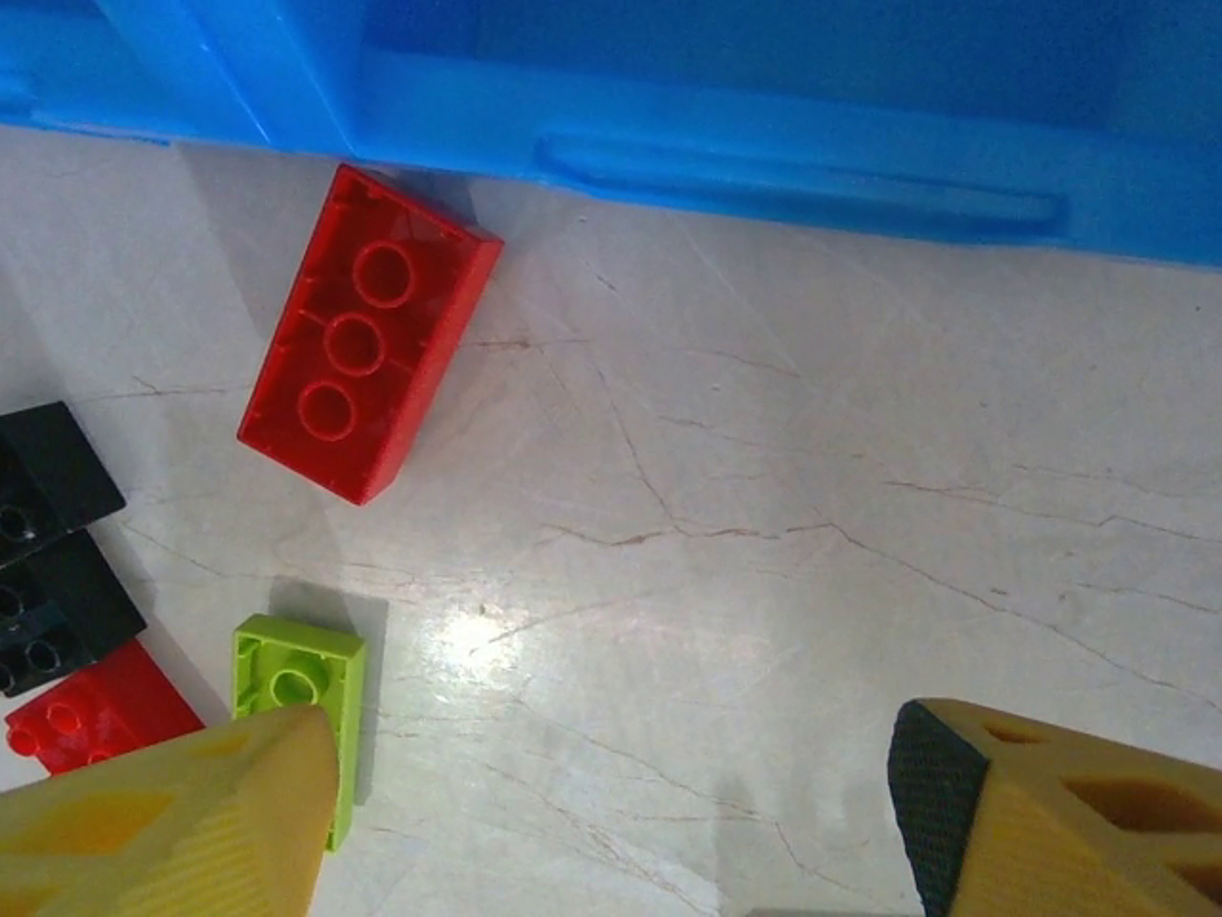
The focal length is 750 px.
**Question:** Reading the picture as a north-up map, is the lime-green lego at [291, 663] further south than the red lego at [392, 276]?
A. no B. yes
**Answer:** B. yes

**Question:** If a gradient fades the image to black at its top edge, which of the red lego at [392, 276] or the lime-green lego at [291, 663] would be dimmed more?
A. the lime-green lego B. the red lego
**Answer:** B. the red lego

